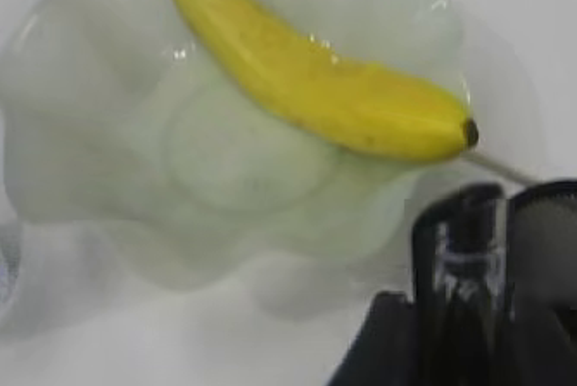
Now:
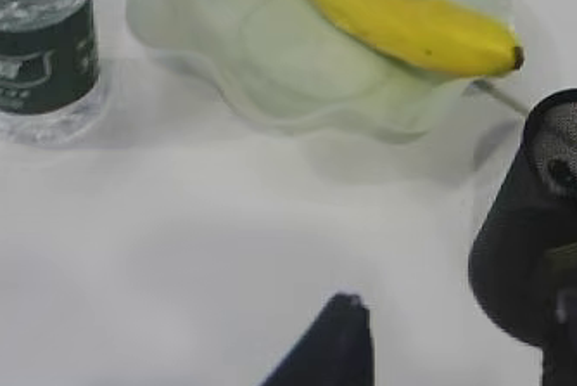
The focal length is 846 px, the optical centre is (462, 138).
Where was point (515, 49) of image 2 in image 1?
[466, 124]
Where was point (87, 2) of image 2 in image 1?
out of view
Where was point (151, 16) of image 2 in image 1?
[38, 175]
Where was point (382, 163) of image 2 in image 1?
[343, 278]
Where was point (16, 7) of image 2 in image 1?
out of view
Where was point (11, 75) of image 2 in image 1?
out of view
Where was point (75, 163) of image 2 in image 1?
out of view
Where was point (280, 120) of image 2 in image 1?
[216, 253]
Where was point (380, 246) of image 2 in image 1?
out of view
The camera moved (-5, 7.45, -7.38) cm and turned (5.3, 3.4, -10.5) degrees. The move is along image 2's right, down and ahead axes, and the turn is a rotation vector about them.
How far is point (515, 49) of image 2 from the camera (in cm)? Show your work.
In image 1: (466, 124)
Lens distortion: small
With the camera's turn undone = (466, 124) rotated by (-5.3, -3.4, 10.5) degrees = (411, 198)
Parallax in y = 198 - 49 = 149 px
Pixels from centre = 198 - 138 = 60 px
Depth = (focal length · move down - pixels from centre · move ahead) / parallax = (846 · 7.45 - 60 · (-7.38)) / 149 = (6302.7 - (-442.8)) / 149 = 6745.5 / 149 = 45.3 cm
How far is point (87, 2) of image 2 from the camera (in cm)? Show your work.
In image 1: out of view, so can't triangulate
Depth by eye ≈ 38.0 cm
